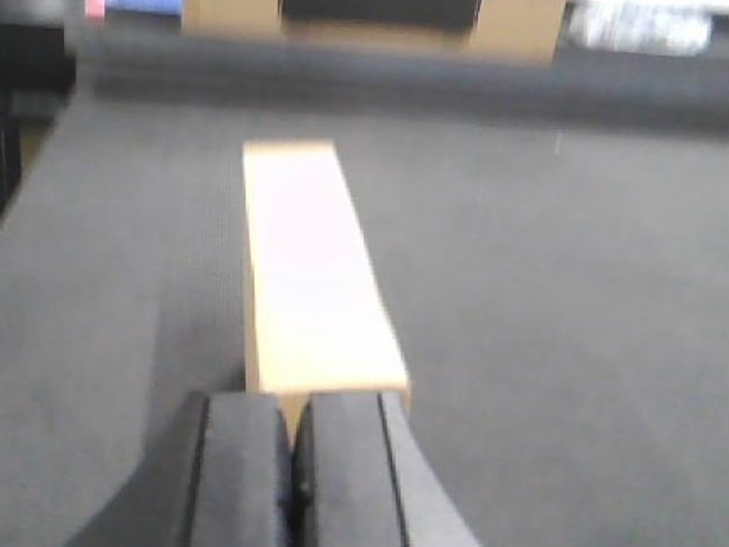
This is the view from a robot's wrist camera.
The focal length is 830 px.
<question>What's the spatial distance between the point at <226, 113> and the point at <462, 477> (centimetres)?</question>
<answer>The distance separating the point at <226, 113> and the point at <462, 477> is roughly 58.5 centimeters.</answer>
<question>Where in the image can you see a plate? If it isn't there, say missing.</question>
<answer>missing</answer>
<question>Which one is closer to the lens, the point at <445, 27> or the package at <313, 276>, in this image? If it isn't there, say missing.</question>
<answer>Of the point at <445, 27> and the package at <313, 276>, the one in front from the camera's view is the package at <313, 276>.</answer>
